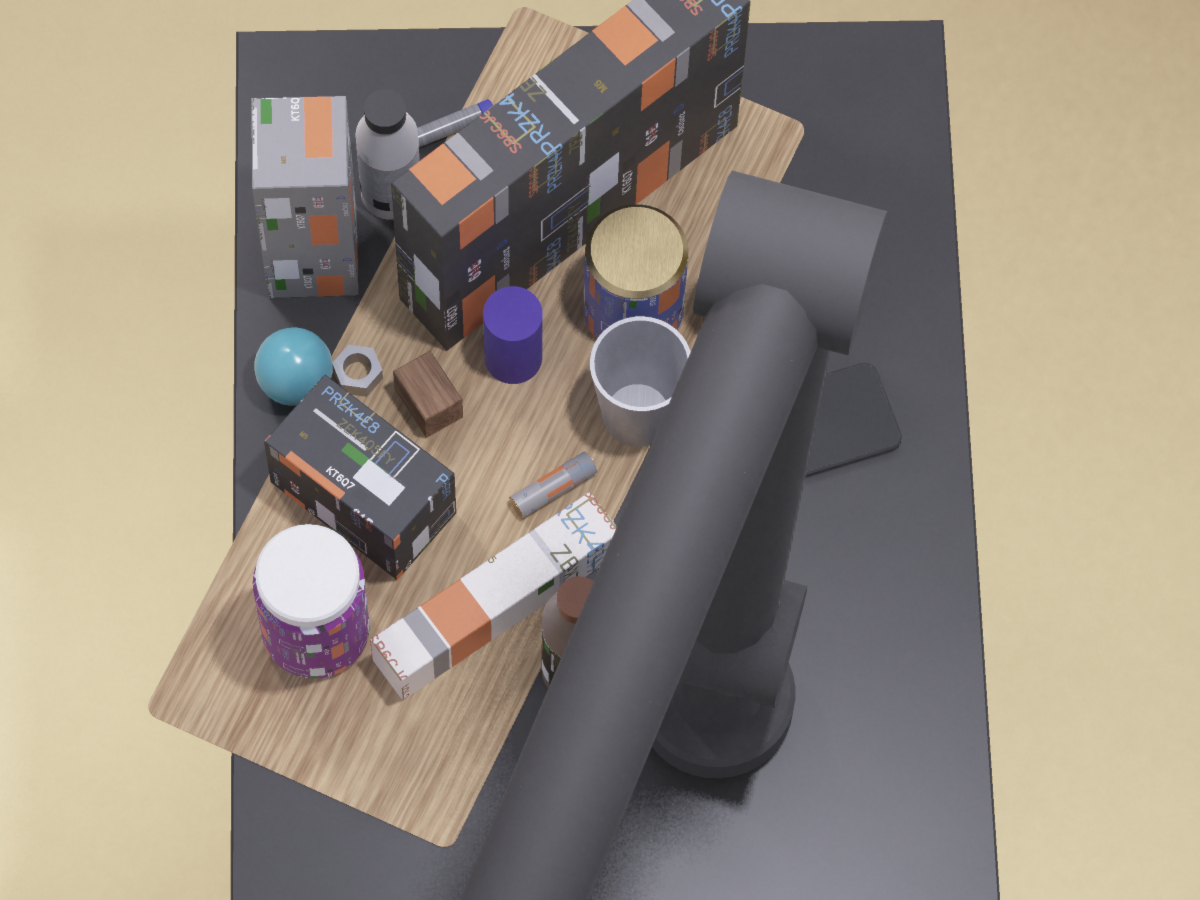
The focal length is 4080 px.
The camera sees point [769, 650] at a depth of 2.7 m.
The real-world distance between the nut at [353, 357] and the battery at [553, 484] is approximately 0.2 m.
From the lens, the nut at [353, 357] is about 3.0 m away.
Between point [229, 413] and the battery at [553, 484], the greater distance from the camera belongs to point [229, 413].
